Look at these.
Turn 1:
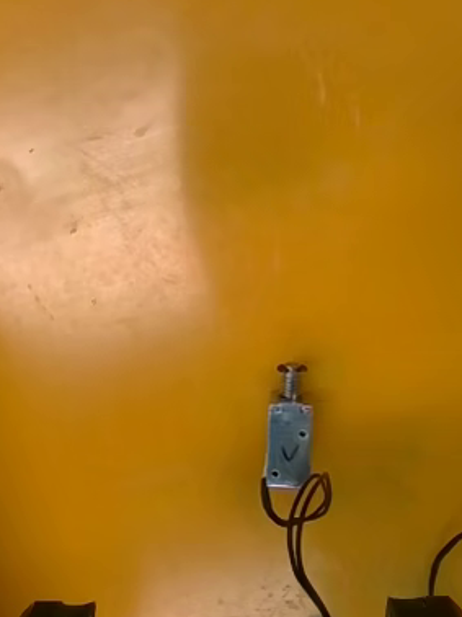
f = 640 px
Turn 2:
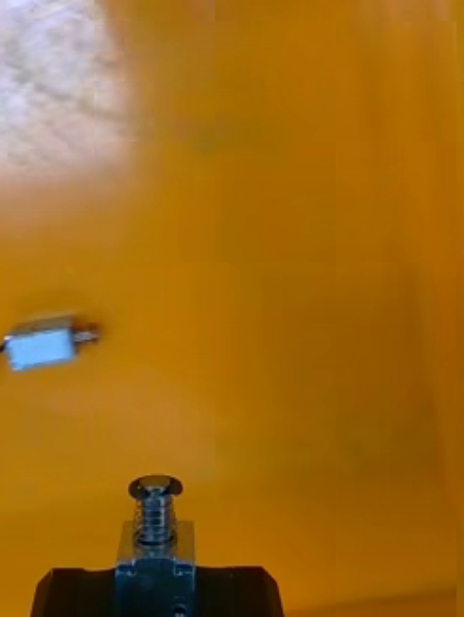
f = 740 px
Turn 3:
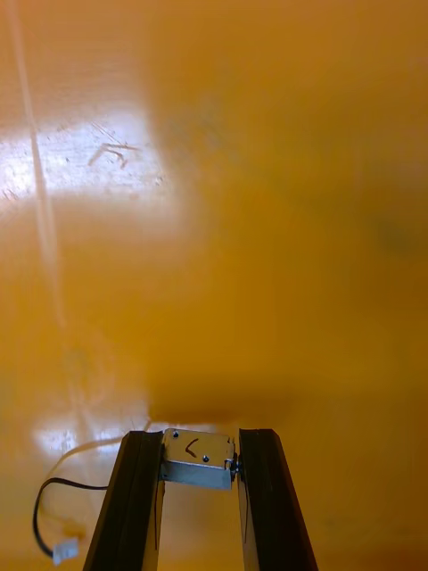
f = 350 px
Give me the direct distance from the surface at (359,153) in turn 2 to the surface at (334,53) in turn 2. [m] 0.030
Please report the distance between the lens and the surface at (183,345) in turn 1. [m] 0.158
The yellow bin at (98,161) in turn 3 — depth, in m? 0.095
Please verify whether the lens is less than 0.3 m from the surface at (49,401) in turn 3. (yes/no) Yes
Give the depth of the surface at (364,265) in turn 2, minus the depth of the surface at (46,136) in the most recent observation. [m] 0.137
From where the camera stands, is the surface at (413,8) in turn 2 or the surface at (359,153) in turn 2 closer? surface at (413,8) in turn 2
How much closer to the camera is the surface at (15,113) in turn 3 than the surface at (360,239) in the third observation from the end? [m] 0.056
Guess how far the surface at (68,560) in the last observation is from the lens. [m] 0.130
